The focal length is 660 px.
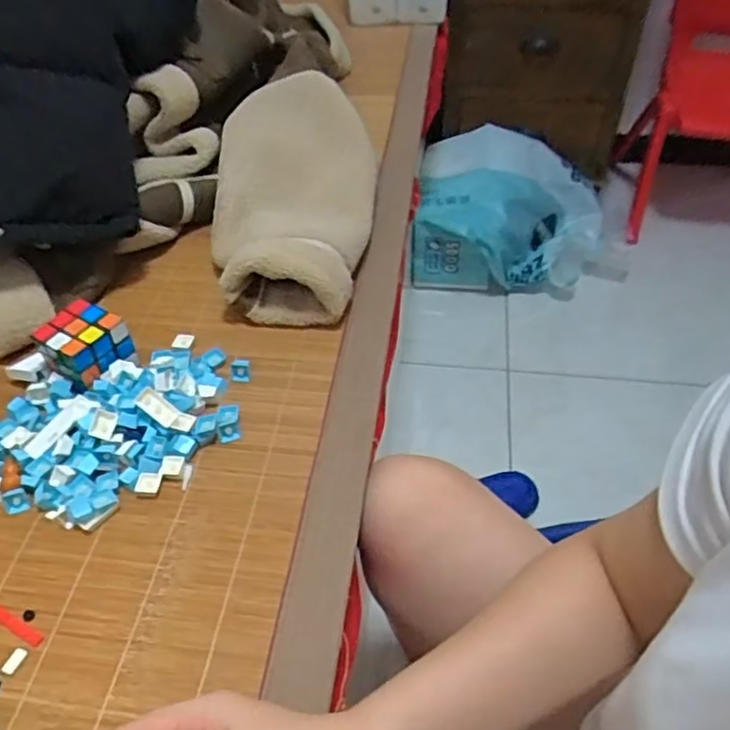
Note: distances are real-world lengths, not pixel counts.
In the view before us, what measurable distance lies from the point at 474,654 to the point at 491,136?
4.346ft

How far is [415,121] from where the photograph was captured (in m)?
1.074

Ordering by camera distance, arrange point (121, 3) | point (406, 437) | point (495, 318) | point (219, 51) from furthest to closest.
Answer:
1. point (495, 318)
2. point (406, 437)
3. point (219, 51)
4. point (121, 3)

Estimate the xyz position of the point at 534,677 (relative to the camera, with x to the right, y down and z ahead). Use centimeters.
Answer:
(9.5, 17.5, 36.6)

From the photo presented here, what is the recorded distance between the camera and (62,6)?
2.429 ft

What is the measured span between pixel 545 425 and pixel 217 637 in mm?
854

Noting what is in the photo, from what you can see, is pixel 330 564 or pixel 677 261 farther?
pixel 677 261

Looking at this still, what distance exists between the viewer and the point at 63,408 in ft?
1.927

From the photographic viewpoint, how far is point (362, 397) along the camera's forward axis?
1.995 feet

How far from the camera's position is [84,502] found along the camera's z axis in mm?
519

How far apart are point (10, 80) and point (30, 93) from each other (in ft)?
0.063

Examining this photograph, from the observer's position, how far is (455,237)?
4.286ft

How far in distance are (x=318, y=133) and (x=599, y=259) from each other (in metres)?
0.885

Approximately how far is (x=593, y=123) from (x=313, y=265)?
1.246 metres

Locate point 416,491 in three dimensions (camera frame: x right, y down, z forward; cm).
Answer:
(4.3, 10.5, 54.4)

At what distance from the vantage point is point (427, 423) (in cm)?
120.7

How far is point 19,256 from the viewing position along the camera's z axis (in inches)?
26.18

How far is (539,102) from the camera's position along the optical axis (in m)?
1.509

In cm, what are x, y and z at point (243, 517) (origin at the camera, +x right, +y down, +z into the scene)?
(-9.6, 12.1, 51.8)

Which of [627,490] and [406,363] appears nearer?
[627,490]

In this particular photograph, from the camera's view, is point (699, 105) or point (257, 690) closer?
point (257, 690)

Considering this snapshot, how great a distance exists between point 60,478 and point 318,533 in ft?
0.717

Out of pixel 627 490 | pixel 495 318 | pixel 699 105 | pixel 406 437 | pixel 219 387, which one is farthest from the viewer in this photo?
pixel 699 105
